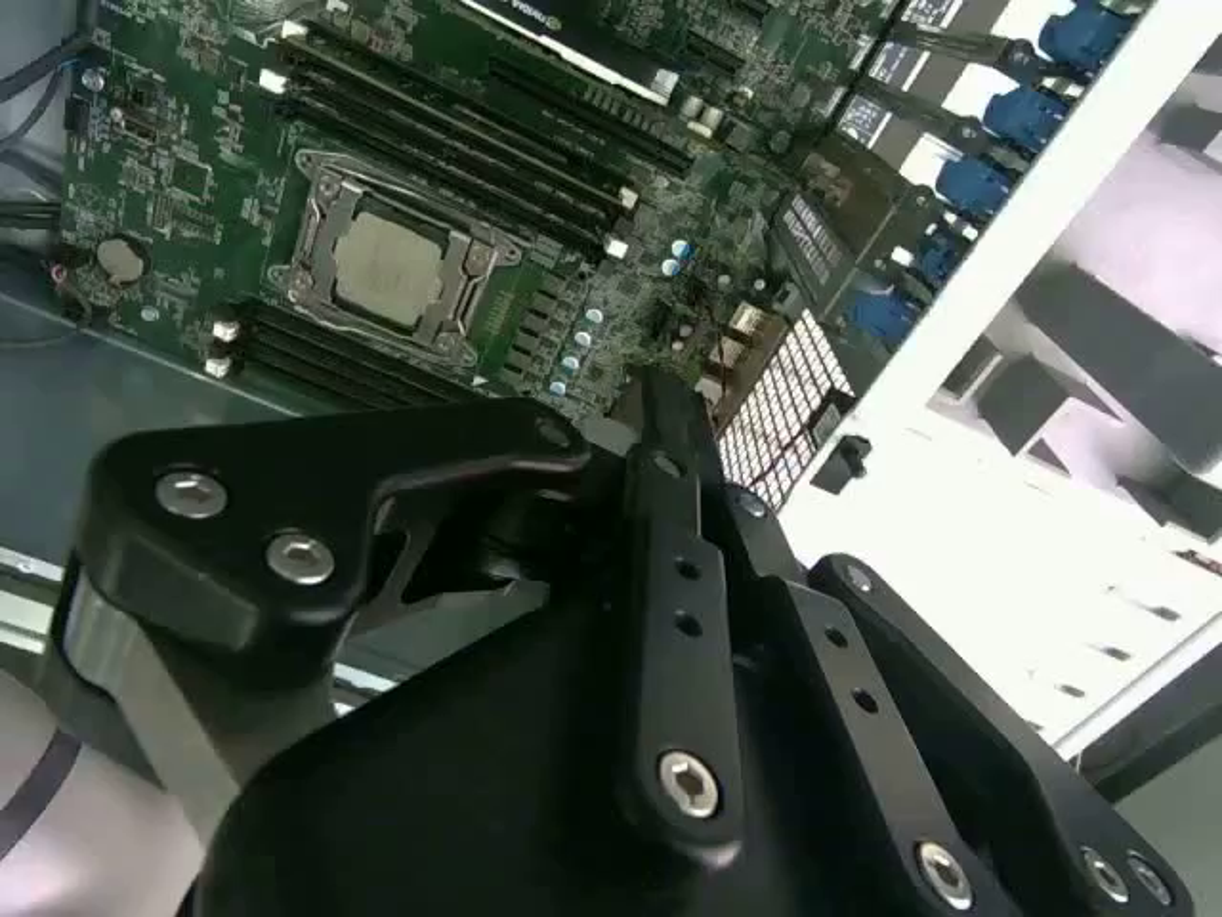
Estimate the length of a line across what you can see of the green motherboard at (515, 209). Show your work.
Real size: about 31.8 cm
Endpoints: (65, 209), (776, 209)
Apparent size = 776 - 65 = 711 px
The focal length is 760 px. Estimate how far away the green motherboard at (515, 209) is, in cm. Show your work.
Distance from the camera = focal length * real size / apparent size = 760 * 31.8 / 711 = 34.0 cm
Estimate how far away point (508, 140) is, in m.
0.314
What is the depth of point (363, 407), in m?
0.386
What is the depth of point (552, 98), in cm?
30.6
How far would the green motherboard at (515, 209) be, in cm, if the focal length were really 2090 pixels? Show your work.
Distance from the camera = focal length * real size / apparent size = 2090 * 31.8 / 711 = 93.5 cm
